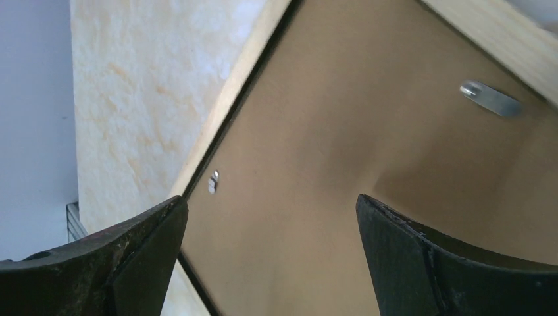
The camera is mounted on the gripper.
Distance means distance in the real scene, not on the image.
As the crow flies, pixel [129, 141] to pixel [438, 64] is 35.3 centimeters.
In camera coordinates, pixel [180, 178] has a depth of 30.2 centimeters.
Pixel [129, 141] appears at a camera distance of 36.4 centimeters.
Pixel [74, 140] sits 54.7 centimeters from the camera.
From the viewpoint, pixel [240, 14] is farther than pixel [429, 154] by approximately 6.0 centimeters.
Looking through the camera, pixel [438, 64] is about 13.6 centimeters away.
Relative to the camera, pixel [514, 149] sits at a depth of 12.3 centimeters.
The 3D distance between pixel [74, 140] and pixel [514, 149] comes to 65.7 centimeters.
